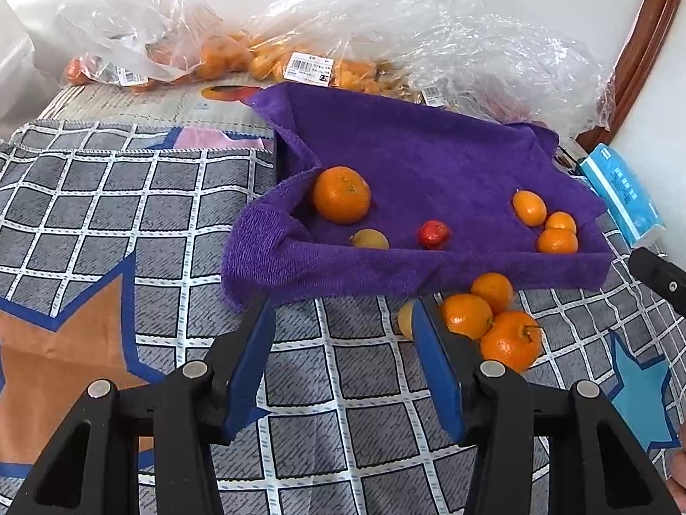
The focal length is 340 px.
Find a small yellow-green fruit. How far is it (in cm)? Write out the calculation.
Position in the image: (370, 238)
Edges: (351, 237), (387, 239)
Apparent span = √((387 - 351)² + (239 - 237)²) = 36 px
Real span ≈ 2.3 cm
Distance from the camera = focal length × real span / apparent span = 340 × 2.3 / 36 = 21.7 cm
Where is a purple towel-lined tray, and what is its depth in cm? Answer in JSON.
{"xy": [421, 161], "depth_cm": 32.9}
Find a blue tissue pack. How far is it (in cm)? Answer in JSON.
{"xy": [621, 188], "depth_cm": 35.3}
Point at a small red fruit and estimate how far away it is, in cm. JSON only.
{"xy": [433, 233], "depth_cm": 23.6}
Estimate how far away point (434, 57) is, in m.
0.37
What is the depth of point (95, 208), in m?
0.20
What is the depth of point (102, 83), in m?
0.30
